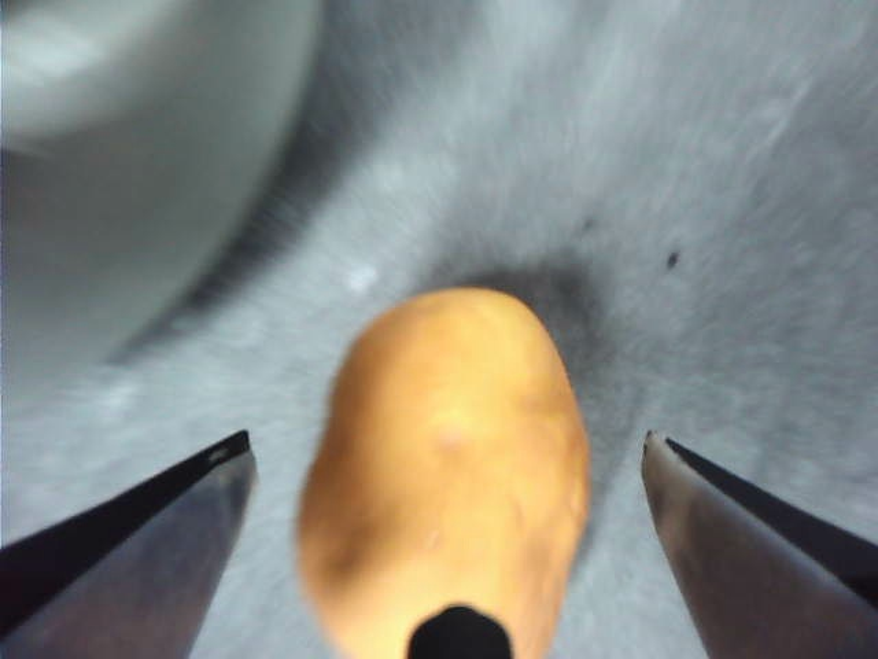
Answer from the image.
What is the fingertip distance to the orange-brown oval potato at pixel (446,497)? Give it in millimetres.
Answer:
17 mm
